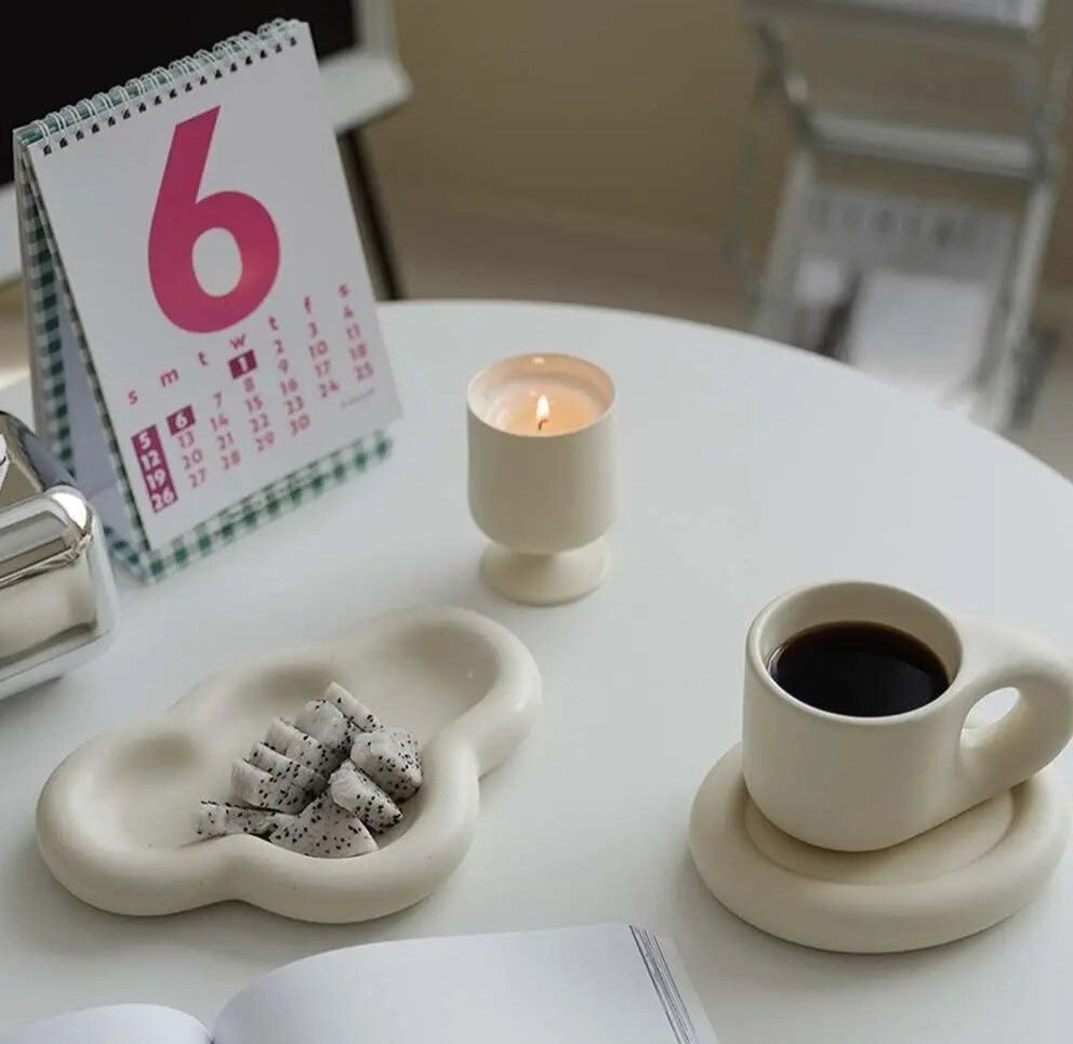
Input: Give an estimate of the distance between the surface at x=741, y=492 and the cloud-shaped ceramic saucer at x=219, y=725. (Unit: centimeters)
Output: 24.5 centimeters
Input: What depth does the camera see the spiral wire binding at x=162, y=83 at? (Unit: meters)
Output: 1.020 meters
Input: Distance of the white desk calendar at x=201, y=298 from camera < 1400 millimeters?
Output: yes
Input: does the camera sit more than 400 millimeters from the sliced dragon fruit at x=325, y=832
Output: yes
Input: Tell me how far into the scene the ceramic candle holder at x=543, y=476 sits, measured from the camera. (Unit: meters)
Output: 1.005 meters
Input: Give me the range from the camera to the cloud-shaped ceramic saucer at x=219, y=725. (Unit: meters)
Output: 0.975 meters
